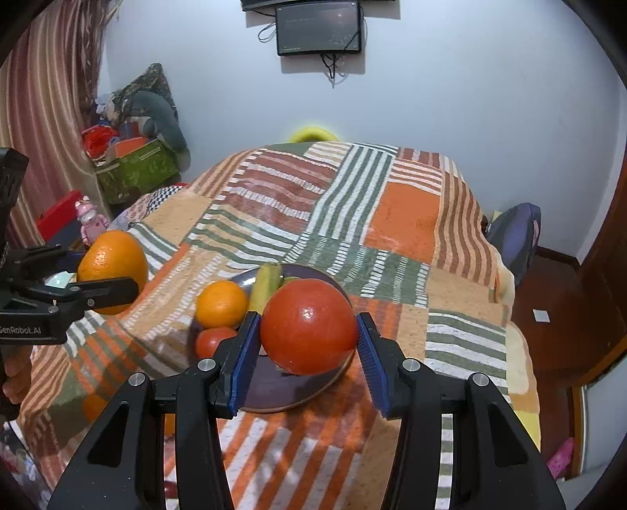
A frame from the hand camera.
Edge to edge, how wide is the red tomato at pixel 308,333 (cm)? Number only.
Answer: 4.6
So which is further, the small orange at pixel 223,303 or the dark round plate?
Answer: small orange
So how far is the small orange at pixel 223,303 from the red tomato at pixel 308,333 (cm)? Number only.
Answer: 17.1
